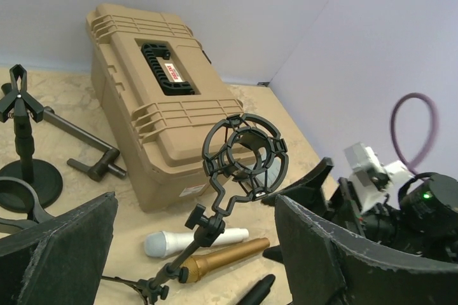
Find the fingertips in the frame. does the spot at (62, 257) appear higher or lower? lower
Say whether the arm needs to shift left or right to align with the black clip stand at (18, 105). left
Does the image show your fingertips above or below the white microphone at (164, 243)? above
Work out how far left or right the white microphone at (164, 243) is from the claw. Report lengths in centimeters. 7.6 left
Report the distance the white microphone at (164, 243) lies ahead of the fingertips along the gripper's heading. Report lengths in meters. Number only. 0.131
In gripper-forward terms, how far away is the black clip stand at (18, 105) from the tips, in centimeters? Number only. 19.1
